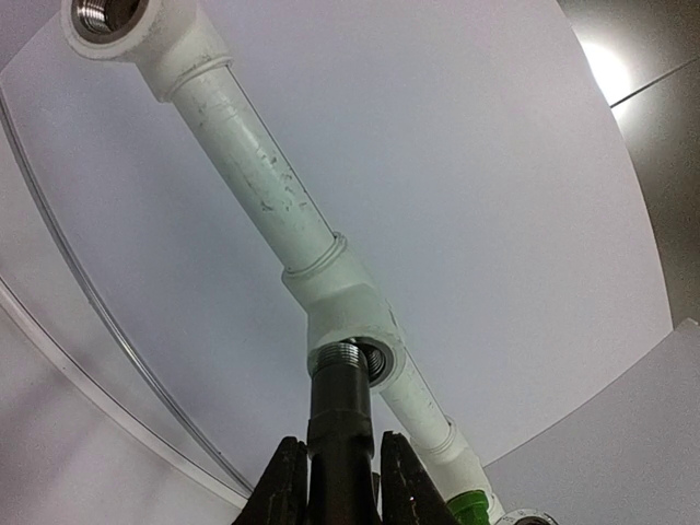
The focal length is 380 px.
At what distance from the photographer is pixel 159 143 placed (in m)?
0.499

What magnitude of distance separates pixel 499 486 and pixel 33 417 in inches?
30.04

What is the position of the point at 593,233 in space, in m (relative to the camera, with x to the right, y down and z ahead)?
(0.443, -0.052, 0.562)

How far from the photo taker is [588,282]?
1.908ft

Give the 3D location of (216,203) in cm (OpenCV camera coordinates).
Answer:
(-18.3, -8.6, 52.4)

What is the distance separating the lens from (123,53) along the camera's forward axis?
0.088 metres

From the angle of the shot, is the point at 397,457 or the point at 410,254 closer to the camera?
the point at 397,457

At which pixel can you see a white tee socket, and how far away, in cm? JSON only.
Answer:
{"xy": [351, 316], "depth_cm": 14.0}

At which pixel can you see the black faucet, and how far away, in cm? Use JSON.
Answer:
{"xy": [342, 405], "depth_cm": 10.0}

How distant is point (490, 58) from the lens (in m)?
0.493

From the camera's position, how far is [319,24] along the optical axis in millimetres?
472

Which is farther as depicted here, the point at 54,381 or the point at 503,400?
the point at 503,400

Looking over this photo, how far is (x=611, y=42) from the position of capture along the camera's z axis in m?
0.510

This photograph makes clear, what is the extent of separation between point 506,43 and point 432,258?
1.214 ft

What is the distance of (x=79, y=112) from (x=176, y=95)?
0.542 meters

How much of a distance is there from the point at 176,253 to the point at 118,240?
0.106 metres

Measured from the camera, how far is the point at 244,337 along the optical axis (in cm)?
57.2

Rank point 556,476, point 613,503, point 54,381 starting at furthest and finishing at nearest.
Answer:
point 556,476 → point 613,503 → point 54,381

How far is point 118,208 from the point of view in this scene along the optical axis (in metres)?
0.516
